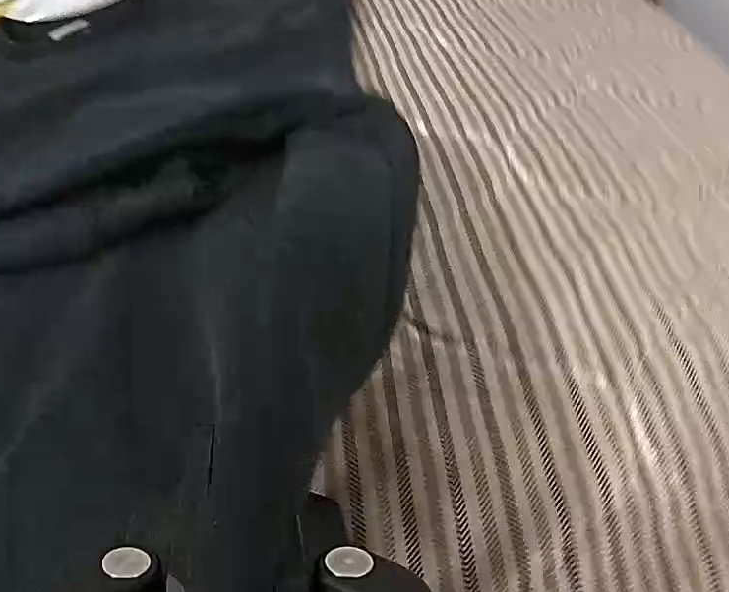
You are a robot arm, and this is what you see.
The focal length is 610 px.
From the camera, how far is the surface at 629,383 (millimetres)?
206

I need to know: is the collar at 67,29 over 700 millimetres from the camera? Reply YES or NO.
NO.

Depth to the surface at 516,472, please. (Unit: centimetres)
19.0

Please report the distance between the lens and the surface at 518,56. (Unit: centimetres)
37.5

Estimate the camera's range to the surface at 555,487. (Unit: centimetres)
18.5

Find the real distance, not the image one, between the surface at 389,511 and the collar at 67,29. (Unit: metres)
0.491

